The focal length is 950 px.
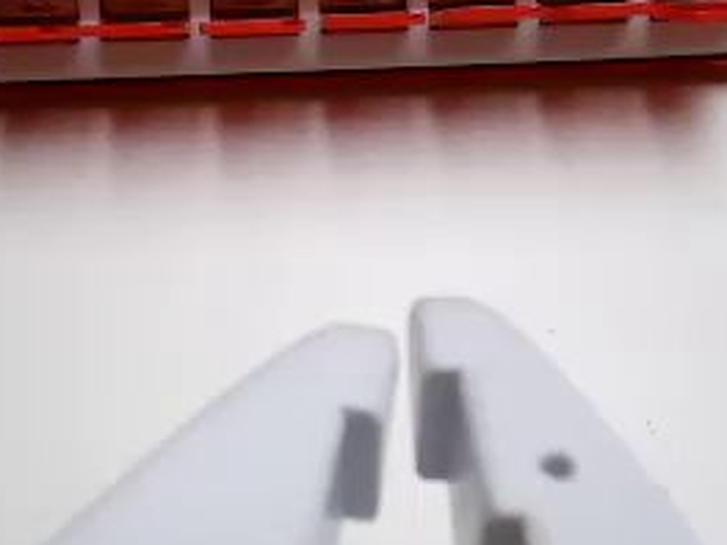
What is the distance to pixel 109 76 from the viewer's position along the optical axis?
27.0 centimetres

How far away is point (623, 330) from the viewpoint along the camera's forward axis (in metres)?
0.255

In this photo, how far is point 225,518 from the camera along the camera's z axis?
72mm

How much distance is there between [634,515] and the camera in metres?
0.075

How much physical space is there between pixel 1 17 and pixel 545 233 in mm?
167

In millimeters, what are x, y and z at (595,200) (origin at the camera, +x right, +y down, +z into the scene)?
(65, -20, 273)

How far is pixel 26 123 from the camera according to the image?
0.896 ft

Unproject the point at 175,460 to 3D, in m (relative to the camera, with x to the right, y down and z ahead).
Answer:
(-0.015, 0.015, 0.078)

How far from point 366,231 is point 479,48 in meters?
0.064

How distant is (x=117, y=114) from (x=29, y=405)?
0.298 feet

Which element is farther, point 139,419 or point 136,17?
point 136,17

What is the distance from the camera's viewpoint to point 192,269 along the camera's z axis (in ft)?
0.837

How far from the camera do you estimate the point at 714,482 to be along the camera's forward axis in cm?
23.8

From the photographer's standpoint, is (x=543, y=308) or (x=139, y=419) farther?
(x=543, y=308)

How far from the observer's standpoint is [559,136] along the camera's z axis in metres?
0.283

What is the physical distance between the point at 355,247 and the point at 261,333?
0.036 m

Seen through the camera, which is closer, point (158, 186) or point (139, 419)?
point (139, 419)

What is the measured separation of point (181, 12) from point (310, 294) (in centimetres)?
9.3

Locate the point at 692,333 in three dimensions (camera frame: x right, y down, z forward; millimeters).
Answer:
(85, 16, 256)

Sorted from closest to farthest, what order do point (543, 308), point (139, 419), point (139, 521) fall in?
1. point (139, 521)
2. point (139, 419)
3. point (543, 308)

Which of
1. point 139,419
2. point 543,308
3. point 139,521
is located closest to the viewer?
point 139,521

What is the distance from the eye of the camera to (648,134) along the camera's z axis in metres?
0.285

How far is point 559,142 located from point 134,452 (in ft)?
0.487
